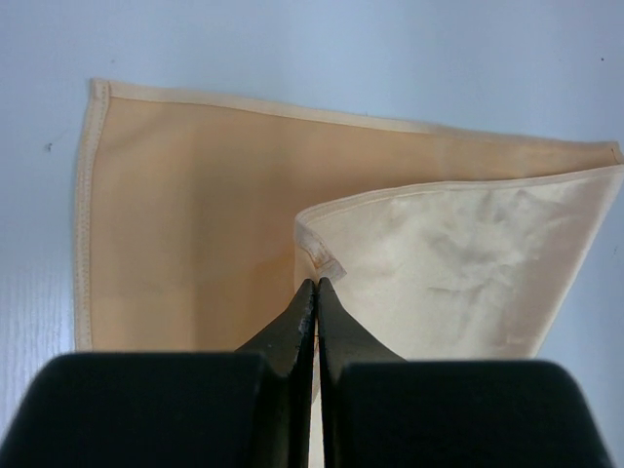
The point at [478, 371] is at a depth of 0.03 m.
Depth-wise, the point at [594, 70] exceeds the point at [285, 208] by 0.15 m.
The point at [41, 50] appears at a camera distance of 0.19 m.
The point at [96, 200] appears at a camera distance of 0.20 m.
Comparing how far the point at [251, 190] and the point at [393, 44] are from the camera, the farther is the point at [393, 44].
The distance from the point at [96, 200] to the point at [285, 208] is 0.11 m.
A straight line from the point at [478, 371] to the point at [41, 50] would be 0.25 m long.
